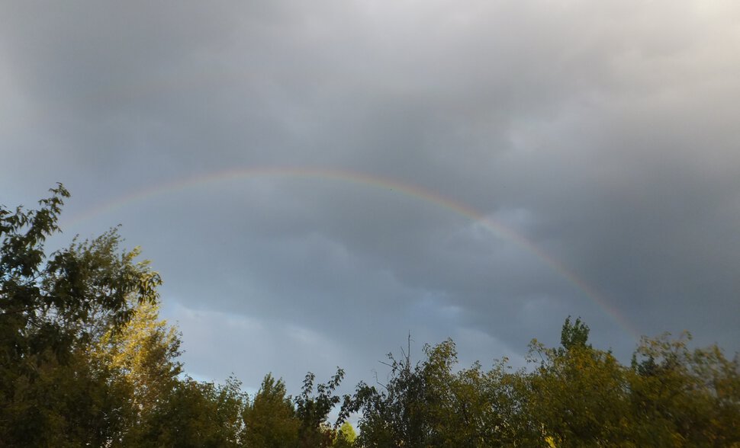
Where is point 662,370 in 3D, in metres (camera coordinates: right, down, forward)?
(8.24, 4.14, 15.72)

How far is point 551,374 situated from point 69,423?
1793 cm

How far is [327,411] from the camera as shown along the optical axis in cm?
3309

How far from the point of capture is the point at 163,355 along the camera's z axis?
4959 centimetres

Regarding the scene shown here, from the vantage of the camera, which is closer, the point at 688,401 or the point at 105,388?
the point at 688,401

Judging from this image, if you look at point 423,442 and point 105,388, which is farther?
point 423,442

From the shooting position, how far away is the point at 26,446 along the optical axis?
58.7ft

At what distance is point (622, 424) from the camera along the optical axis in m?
14.2

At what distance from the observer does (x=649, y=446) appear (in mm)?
13000

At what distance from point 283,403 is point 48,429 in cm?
2377

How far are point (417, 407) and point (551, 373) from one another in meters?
8.68

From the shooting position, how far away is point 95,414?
21.0m

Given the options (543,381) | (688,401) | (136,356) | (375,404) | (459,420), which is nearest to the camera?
(688,401)

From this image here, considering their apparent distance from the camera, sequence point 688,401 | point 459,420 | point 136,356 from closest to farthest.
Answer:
point 688,401 → point 459,420 → point 136,356

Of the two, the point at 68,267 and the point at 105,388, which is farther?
the point at 105,388

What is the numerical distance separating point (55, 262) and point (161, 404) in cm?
1463

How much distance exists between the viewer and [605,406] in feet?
53.2

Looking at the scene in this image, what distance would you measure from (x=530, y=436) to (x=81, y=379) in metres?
16.9

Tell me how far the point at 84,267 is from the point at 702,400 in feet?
51.0

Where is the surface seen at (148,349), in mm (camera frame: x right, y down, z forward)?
(-17325, 9811, 43625)

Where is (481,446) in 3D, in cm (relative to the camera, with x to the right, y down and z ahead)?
(422, 846, 2123)

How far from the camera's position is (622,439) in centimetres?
1470

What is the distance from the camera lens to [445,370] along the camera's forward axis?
90.5 feet
